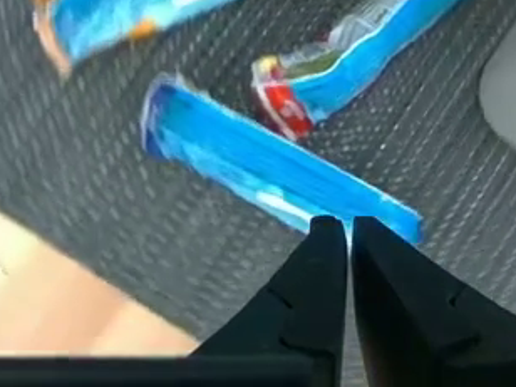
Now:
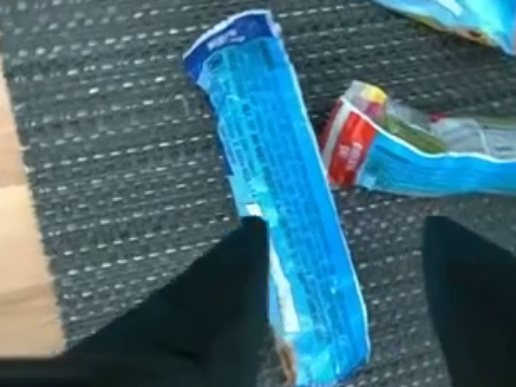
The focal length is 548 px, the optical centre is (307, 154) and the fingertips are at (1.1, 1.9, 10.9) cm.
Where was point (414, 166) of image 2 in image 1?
[330, 83]
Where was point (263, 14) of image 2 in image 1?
[162, 80]
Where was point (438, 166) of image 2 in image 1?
[343, 70]
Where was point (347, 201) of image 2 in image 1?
[323, 136]
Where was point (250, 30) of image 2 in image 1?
[163, 97]
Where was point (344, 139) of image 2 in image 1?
[278, 105]
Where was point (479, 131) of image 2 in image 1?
[357, 19]
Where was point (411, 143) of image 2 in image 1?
[316, 71]
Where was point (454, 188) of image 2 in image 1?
[373, 69]
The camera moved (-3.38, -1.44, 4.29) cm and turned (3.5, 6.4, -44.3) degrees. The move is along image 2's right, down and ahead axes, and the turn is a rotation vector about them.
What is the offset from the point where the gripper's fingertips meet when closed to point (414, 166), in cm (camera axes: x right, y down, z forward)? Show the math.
Same point in image 1: (330, 83)
Lens distortion: small
Without the rotation = (330, 83) rotated by (-3.5, -6.4, 44.3) degrees = (305, 127)
Disparity in x = 305 - 414 = -109 px
Pixels from centre = 305 - 307 = -2 px
Depth = (focal length * move right - pixels from centre * move ahead) / disparity = (548 * (-3.38) - (-2) * 4.29) / (-109) = (-1852.24 - (-8.58)) / (-109) = -1843.66 / (-109) = 16.9 cm
Right of the camera = (x - centre x) * depth / focal length = (414 - 307) * 16.9 / 548 = 3.3 cm
Down from the camera = (y - centre y) * depth / focal length = (166 - 154) * 16.9 / 548 = 0.4 cm
From the fingertips = (right, down, depth) - fingertips = (3.3, 0.4, 16.9) - (1.1, 1.9, 10.9) = (2.2, -1.5, 6.0) cm
Between the fingers? no
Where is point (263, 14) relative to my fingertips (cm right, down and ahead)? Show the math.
Same point in image 1: (162, 80)
Lens distortion: small
Without the rotation = (162, 80) rotated by (-3.5, -6.4, 44.3) degrees = (186, 5)
Disparity in x = 186 - 263 = -77 px
Pixels from centre = 186 - 307 = -121 px
Depth = (focal length * move right - pixels from centre * move ahead) / disparity = (548 * (-3.38) - (-121) * 4.29) / (-77) = (-1852.24 - (-519.09)) / (-77) = -1333.15 / (-77) = 17.3 cm
Right of the camera = (x - centre x) * depth / focal length = (263 - 307) * 17.3 / 548 = -1.4 cm
Down from the camera = (y - centre y) * depth / focal length = (14 - 154) * 17.3 / 548 = -4.4 cm
From the fingertips = (right, down, depth) - fingertips = (-1.4, -4.4, 17.3) - (1.1, 1.9, 10.9) = (-2.5, -6.3, 6.4) cm
Between the fingers? no
